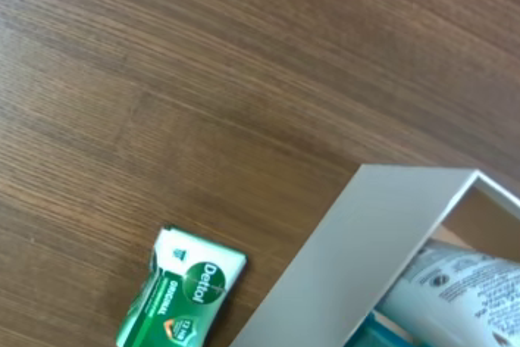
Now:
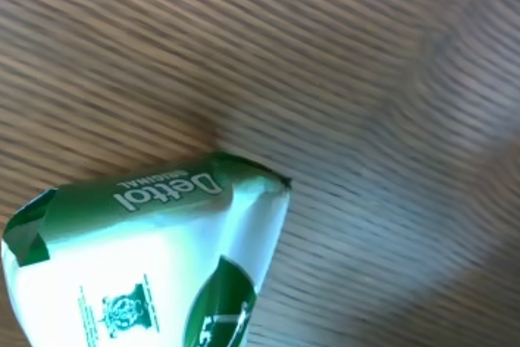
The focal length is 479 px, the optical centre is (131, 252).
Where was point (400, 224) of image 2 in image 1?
[142, 178]
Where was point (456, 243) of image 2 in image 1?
[170, 188]
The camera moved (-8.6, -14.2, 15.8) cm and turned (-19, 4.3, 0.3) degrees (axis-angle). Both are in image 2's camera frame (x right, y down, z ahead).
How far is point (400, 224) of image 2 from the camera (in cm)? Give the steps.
In image 1: (142, 178)
Lens distortion: small
Without the rotation = (142, 178) rotated by (19, -4.3, -0.3) degrees = (104, -1)
Shift in x = 104 - 400 = -296 px
Pixels from centre = 104 - 131 = -27 px
Depth = (focal length * move right - pixels from centre * move ahead) / shift = (479 * (-8.6) - (-27) * 15.8) / (-296) = (-4119.4 - (-426.6)) / (-296) = -3692.8 / (-296) = 12.5 cm
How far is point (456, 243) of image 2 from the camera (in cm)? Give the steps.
In image 1: (170, 188)
Lens distortion: small
Without the rotation = (170, 188) rotated by (19, -4.3, -0.3) degrees = (135, 12)
Shift in x = 135 - 456 = -321 px
Pixels from centre = 135 - 131 = 4 px
Depth = (focal length * move right - pixels from centre * move ahead) / shift = (479 * (-8.6) - 4 * 15.8) / (-321) = (-4119.4 - 63.2) / (-321) = -4182.6 / (-321) = 13.0 cm
